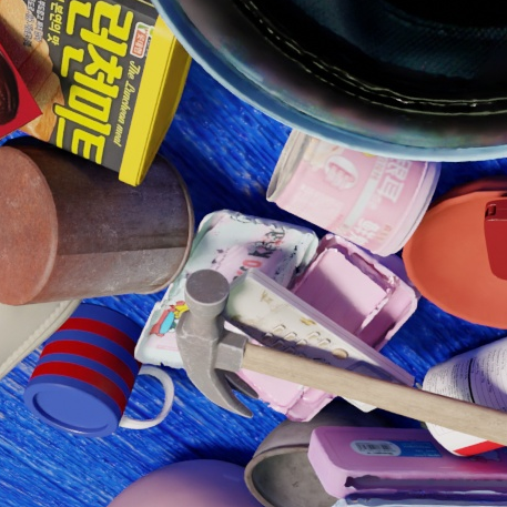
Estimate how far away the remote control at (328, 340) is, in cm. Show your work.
Edges: (246, 272), (411, 385)
Physical size across the view: about 12.9 cm
Size in the image = sqrt((411 - 246)^2 + (385 - 272)^2) = 200 px
Focal length: about 1020 px
Distance from the camera = focal length * physical size / size in the image = 1020 * 12.9 / 200 = 65.8 cm
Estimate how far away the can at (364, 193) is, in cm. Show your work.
Edges: (274, 168), (424, 213)
Physical size across the view: about 8.6 cm
Size in the image = sqrt((424 - 274)^2 + (213 - 168)^2) = 157 px
Distance from the camera = focal length * physical size / size in the image = 1020 * 8.6 / 157 = 55.9 cm
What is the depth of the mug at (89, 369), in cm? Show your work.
Edges: (23, 393), (173, 392)
Physical size across the view: about 11.8 cm
Size in the image = sqrt((173 - 23)^2 + (393 - 392)^2) = 150 px
Distance from the camera = focal length * physical size / size in the image = 1020 * 11.8 / 150 = 80.2 cm
